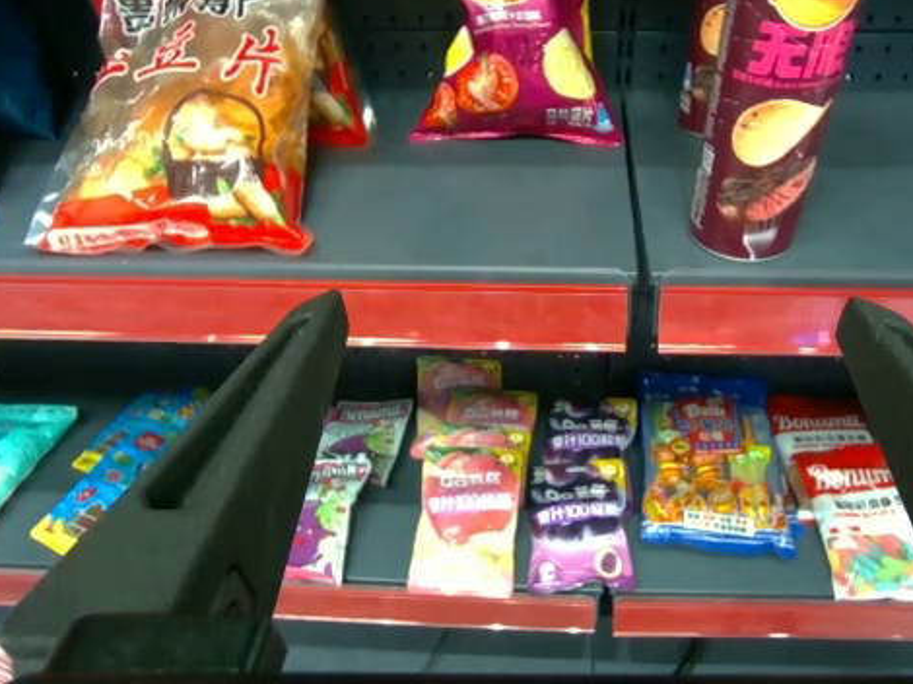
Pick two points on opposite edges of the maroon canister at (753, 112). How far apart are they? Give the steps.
Physical size ≈ 6.0 cm
Edges: (711, 103), (823, 127)
Size in the image = sqrt((823 - 711)^2 + (127 - 103)^2) = 115 px
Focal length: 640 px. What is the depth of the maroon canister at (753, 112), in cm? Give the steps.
Distance from the camera = focal length * physical size / size in the image = 640 * 6.0 / 115 = 33.4 cm
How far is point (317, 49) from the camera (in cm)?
49.3
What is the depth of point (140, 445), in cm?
77.3
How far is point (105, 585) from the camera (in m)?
0.067
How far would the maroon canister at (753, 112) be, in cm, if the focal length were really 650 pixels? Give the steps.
Distance from the camera = focal length * physical size / size in the image = 650 * 6.0 / 115 = 33.9 cm
